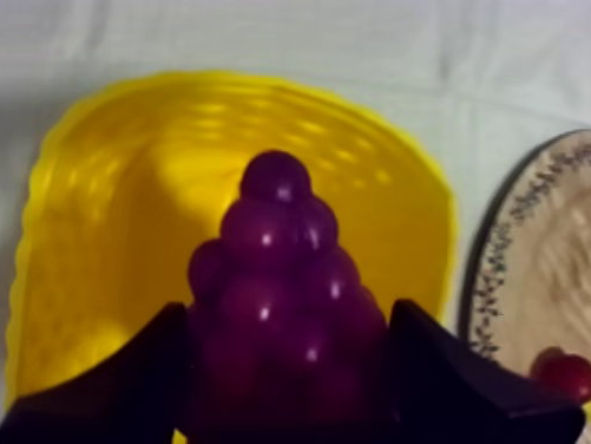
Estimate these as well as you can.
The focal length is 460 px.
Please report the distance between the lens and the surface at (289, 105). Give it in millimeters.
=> Roughly 210 mm from the viewpoint.
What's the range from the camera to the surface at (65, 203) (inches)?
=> Around 7.9 in.
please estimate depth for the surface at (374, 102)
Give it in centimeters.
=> Its depth is about 31.6 cm.
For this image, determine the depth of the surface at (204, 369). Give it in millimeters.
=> Maybe 112 mm.
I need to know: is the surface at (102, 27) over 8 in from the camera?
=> Yes
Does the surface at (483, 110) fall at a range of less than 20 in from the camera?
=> Yes
